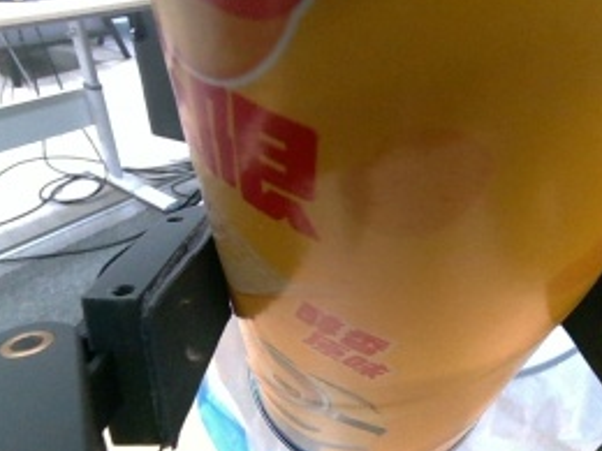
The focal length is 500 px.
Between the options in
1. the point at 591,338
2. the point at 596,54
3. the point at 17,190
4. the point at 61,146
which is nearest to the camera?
the point at 596,54

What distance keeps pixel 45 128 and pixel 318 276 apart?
2011mm

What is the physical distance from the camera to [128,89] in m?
2.955

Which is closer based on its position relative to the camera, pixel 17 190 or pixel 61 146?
pixel 17 190

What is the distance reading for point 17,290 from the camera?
5.080 feet

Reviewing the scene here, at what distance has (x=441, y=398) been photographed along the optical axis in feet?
0.269

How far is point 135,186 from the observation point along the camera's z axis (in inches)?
80.56

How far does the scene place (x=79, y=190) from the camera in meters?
2.030

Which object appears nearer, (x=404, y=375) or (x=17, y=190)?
(x=404, y=375)

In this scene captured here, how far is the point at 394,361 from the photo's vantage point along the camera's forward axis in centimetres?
7.3

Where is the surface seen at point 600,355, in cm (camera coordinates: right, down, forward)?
(5.6, 2.4, 8.7)

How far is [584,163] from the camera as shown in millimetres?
44

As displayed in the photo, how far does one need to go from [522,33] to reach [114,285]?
0.064 meters

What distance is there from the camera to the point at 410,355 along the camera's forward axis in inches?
2.78

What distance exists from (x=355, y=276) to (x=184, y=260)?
0.036m

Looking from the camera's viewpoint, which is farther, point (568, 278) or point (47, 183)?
point (47, 183)

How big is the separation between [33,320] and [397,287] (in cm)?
158.3

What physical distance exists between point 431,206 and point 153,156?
234.8 centimetres

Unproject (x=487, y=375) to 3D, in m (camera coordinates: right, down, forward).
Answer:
(0.031, 0.025, 0.079)

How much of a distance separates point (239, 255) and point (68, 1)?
65.60 inches

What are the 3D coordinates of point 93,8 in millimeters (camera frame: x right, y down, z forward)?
(-554, -590, 1460)

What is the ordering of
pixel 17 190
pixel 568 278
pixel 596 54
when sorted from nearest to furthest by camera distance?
pixel 596 54, pixel 568 278, pixel 17 190

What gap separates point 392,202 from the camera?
0.164 ft
